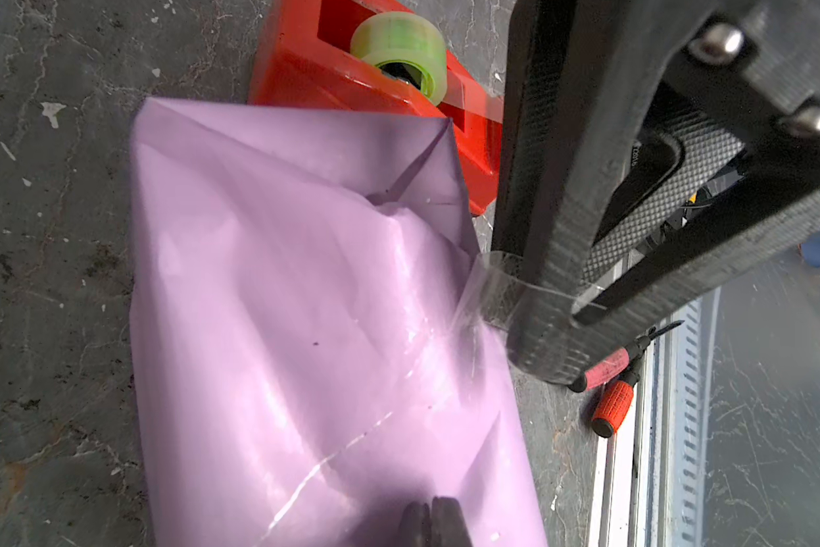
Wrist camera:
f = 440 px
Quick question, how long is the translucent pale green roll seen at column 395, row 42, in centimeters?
approx. 4.3 cm
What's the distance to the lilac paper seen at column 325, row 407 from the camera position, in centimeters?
approx. 8.8 cm
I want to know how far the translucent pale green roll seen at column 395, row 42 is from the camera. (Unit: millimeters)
approx. 199 mm
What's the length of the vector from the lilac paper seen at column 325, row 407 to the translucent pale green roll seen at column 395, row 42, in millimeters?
approx. 166 mm
